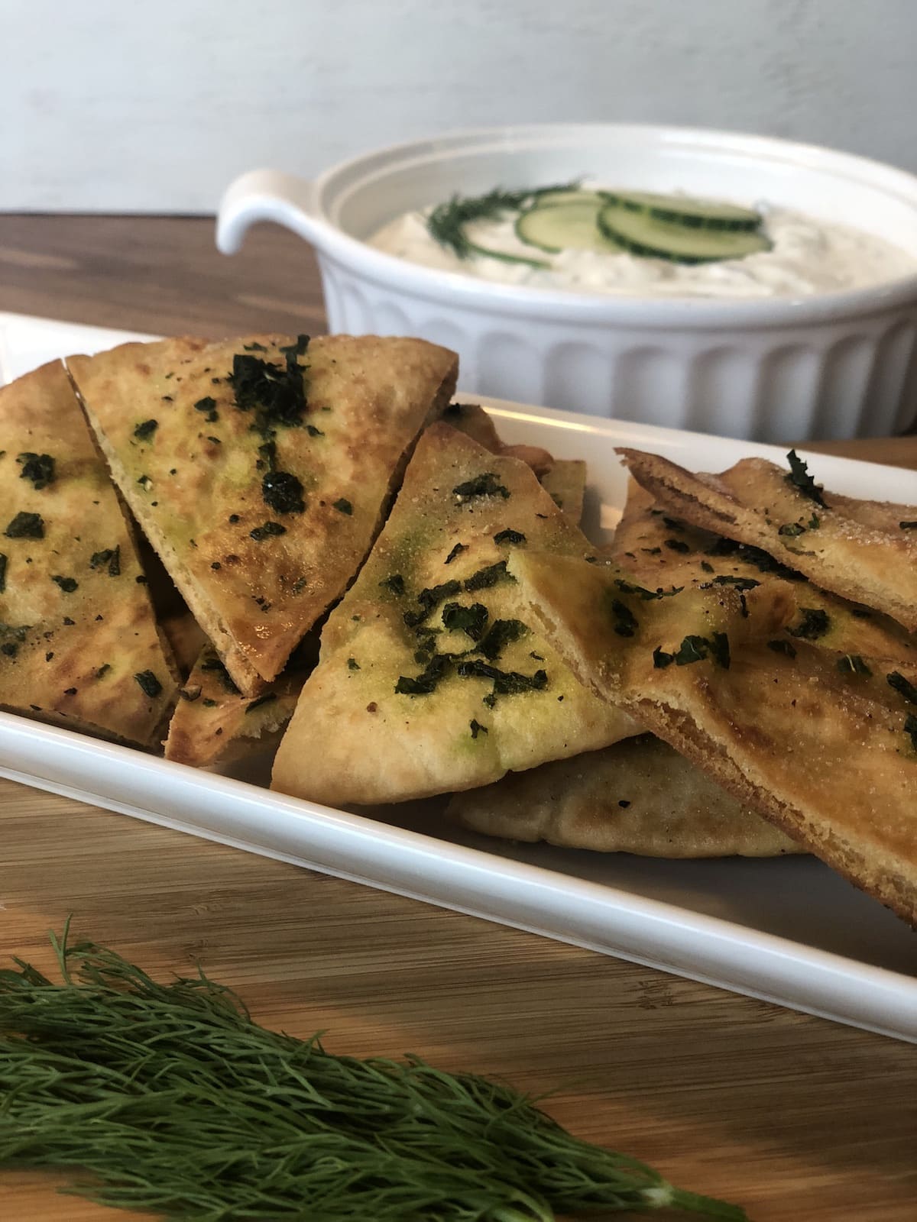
[request] Could you tell me the width of the toasted pita chip near [262, 467] (centimetres)? No need to be exact.
[reply] 7 centimetres.
[request] Quick question, how long is the cucumber slice near [675, 238] (centimetres)? No need to be exact.
[reply] 5 centimetres.
[request] Hey, which is nearer the camera, the dill sprig garnish near [484, 211] or the toasted pita chip near [262, 467]?
[reply] The toasted pita chip.
